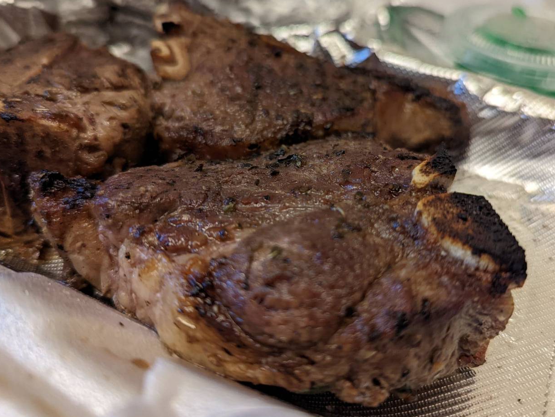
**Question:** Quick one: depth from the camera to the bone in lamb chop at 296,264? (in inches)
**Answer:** 4.9 inches

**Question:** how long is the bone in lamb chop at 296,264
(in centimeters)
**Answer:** 10.0 centimeters

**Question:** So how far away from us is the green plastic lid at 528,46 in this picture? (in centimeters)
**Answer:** 22.4 centimeters

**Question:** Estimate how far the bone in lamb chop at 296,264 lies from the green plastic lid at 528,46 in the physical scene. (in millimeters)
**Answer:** 143 millimeters

